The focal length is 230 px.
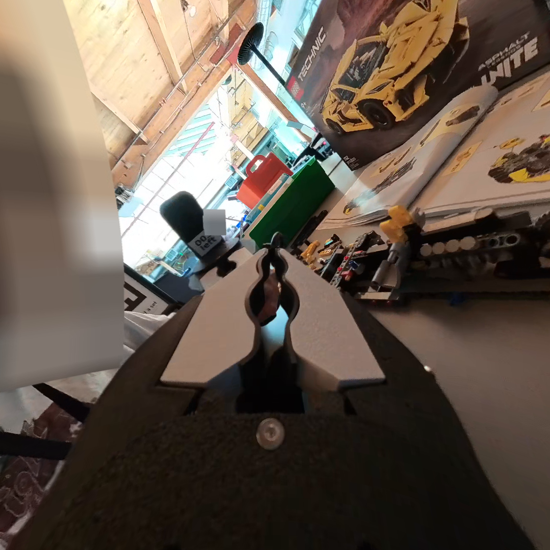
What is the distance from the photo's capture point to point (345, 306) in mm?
90

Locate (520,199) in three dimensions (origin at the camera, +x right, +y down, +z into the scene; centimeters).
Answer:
(17.8, -5.5, 16.8)

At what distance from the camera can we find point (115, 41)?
2.999 meters

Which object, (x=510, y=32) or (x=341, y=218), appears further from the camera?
(x=341, y=218)

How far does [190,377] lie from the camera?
0.213ft

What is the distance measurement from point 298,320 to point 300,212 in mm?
587

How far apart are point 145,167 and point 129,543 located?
5.889 meters

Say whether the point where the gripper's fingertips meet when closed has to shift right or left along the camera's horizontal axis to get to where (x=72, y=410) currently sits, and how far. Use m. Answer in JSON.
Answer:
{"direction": "left", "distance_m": 0.208}

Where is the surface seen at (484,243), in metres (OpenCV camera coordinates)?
(0.123, -0.018, 0.135)

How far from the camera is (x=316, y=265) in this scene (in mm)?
393

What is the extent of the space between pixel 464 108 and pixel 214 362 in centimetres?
40.0

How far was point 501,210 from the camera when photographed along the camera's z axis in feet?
0.587

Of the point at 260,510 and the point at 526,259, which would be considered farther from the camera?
the point at 526,259

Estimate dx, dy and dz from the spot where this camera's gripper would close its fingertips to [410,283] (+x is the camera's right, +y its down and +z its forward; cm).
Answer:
(11.1, 2.2, 3.5)

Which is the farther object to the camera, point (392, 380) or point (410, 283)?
point (410, 283)

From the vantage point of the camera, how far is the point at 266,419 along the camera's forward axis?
0.052 meters

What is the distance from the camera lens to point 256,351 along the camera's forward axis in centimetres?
7.2

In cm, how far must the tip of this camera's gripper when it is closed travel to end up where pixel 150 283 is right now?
73.6

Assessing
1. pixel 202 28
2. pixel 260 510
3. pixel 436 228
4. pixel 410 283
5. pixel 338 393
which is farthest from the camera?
pixel 202 28

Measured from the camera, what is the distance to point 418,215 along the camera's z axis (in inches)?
6.99

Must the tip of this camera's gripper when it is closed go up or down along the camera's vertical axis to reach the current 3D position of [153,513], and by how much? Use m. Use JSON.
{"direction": "down", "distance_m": 0.056}

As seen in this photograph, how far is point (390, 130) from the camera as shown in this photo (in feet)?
1.447

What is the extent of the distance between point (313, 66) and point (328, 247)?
36.4 cm

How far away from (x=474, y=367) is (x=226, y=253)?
0.239 metres

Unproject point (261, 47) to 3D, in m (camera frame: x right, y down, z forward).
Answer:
(-0.268, -4.672, 4.743)

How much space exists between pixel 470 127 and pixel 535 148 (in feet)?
0.373

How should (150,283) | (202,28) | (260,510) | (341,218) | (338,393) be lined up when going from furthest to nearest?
(202,28) → (150,283) → (341,218) → (338,393) → (260,510)
